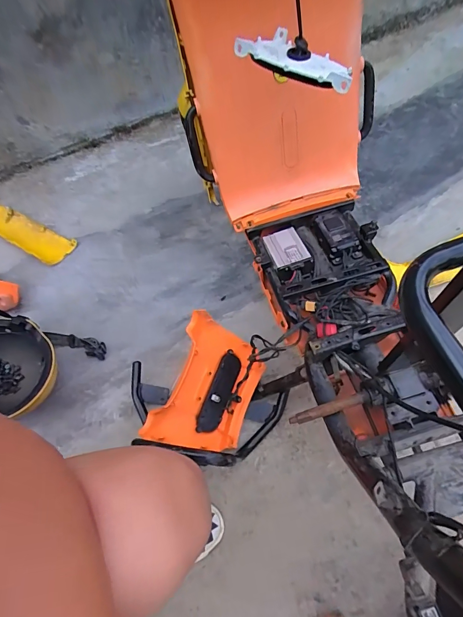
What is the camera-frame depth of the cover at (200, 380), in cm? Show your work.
Edge pixels: (205, 310), (147, 440)
Real size across the line of sight: about 27.5 cm
Size in pixels = sqrt((205 - 147)^2 + (440 - 310)^2) = 142 px
Focal length: about 350 px
Depth = focal length * real size / size in pixels = 350 * 27.5 / 142 = 67.8 cm
